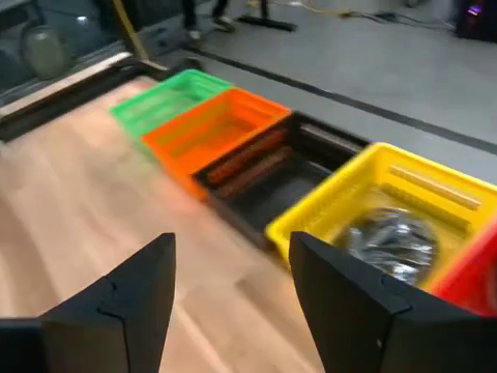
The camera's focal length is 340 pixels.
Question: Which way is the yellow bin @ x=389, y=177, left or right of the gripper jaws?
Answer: Right.

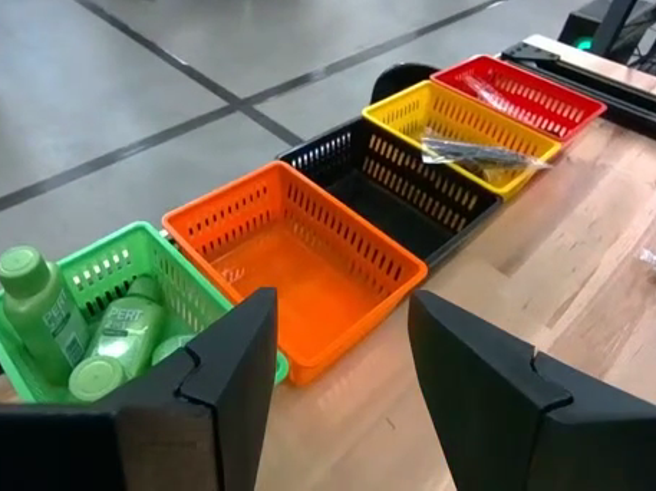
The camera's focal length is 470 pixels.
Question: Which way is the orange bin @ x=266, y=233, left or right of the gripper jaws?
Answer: Left.

